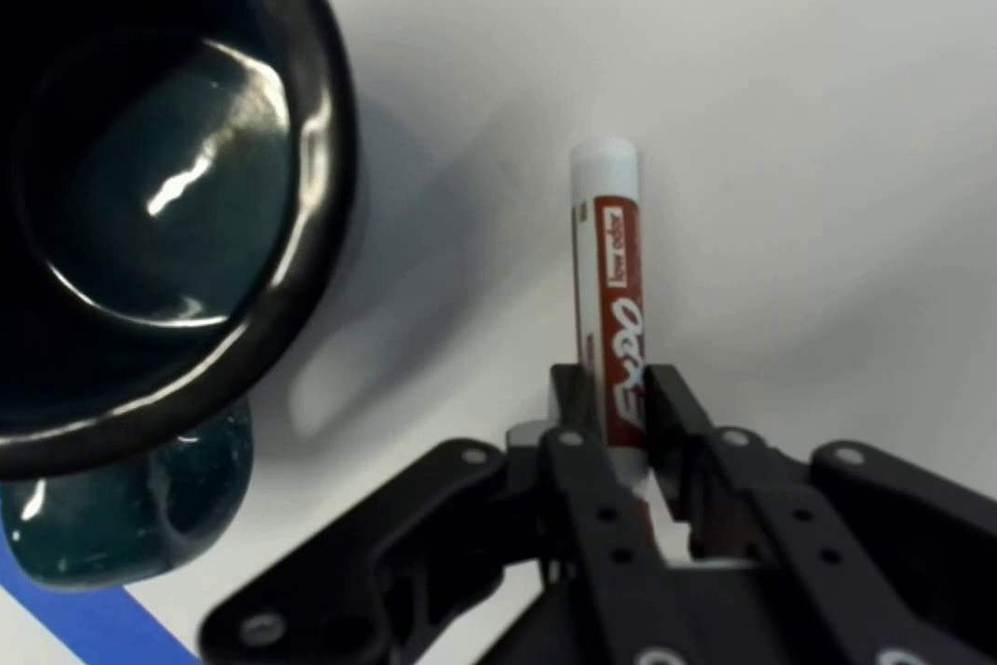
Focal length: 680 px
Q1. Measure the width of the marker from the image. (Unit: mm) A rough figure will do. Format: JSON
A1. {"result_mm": 17}

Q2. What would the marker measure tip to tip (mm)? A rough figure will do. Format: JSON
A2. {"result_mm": 82}

